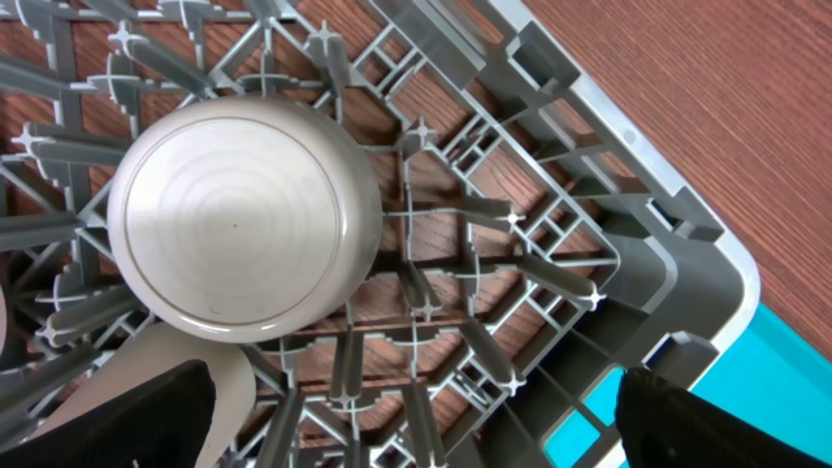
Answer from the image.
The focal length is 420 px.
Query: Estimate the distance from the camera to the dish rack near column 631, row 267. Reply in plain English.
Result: Around 0.258 m.
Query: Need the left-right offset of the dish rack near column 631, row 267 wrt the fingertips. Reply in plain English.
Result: Roughly 0.132 m to the right for the dish rack near column 631, row 267.
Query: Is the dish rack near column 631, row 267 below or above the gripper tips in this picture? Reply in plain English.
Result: The dish rack near column 631, row 267 appears above the gripper tips in the picture.
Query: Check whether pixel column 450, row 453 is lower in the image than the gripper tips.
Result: Yes.
